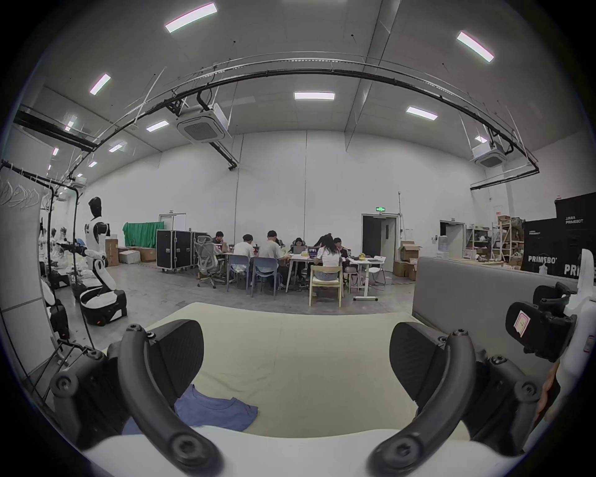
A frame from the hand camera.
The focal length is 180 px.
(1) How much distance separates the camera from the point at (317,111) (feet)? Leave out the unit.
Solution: 16.3
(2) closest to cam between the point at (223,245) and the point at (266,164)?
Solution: point at (223,245)
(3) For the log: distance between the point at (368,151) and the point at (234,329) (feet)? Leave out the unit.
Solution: 23.3
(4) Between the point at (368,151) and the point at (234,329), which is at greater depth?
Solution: point at (368,151)
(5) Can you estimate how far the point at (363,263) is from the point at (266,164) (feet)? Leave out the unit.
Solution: 16.7
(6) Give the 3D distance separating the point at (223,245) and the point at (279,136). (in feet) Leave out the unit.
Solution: 15.7
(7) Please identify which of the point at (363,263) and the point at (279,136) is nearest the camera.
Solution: point at (363,263)
